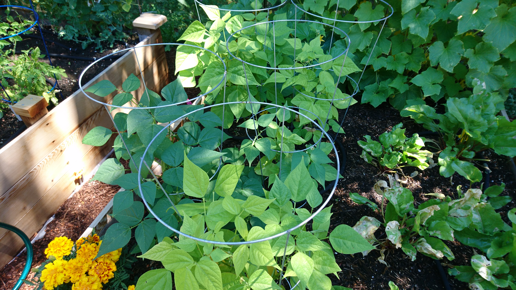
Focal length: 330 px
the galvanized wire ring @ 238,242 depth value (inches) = 17.2
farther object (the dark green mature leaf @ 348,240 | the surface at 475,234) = surface at 475,234
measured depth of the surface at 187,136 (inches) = 31.9
